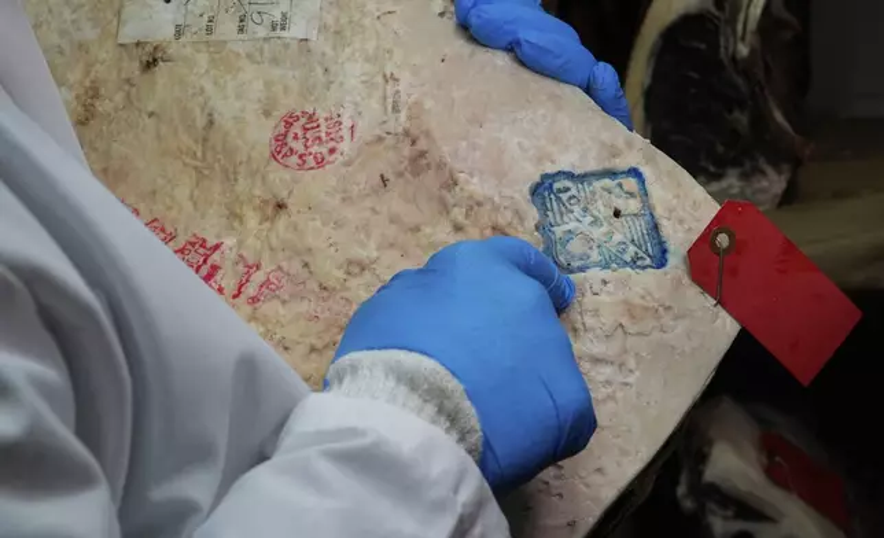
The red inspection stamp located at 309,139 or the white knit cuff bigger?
the white knit cuff
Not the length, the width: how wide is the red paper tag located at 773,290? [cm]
5.1 cm
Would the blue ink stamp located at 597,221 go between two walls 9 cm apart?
yep
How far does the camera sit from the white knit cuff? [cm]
65.3 cm
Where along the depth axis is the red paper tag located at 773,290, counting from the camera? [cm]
77.7 cm
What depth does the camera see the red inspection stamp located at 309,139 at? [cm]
87.0 cm
